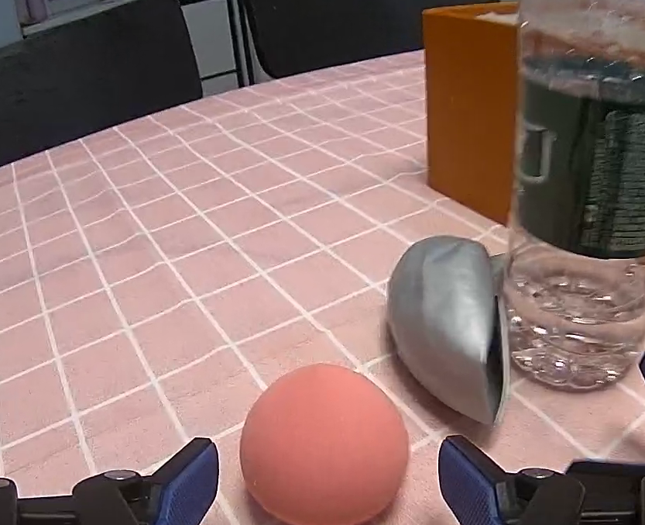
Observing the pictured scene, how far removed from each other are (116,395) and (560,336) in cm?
17.7

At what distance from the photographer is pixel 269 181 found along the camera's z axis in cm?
39.5

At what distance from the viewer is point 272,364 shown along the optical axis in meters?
0.235

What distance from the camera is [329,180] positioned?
1.274 ft

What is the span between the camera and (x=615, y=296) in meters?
0.179

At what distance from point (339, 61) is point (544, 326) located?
2.088 ft

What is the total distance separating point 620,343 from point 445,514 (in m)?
0.089

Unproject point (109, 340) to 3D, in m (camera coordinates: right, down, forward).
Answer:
(-0.101, 0.036, 0.260)

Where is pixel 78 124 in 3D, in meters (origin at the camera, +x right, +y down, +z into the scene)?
(-0.265, -0.154, 0.584)

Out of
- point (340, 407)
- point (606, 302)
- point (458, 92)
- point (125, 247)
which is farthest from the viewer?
point (125, 247)

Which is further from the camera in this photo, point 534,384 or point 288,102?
point 288,102

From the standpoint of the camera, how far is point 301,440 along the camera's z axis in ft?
0.477

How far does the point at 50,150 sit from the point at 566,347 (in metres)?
0.522

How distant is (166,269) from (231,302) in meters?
0.055

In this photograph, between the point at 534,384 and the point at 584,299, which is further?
the point at 534,384

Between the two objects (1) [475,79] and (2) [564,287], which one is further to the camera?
(1) [475,79]

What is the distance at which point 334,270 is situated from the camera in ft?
0.956

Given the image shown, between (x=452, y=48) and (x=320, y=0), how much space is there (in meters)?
0.510

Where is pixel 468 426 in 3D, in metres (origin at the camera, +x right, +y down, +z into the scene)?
(0.052, 0.058, 0.197)

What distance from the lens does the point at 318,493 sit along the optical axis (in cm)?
14.4

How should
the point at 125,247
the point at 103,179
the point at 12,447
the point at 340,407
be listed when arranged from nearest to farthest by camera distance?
the point at 340,407 < the point at 12,447 < the point at 125,247 < the point at 103,179

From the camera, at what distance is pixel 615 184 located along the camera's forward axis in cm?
15.7

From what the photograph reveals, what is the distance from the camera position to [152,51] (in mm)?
620
